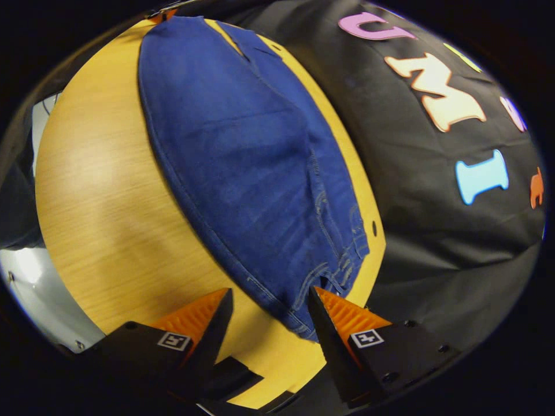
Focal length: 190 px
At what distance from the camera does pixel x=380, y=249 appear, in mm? 600 millimetres
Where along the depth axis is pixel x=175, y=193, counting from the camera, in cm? 12.4 centimetres
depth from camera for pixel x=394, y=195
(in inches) 24.9 inches
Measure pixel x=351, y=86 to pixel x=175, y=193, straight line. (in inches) 28.7 inches
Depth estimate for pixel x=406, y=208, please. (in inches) 24.5 inches
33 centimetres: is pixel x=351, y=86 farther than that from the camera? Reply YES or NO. YES
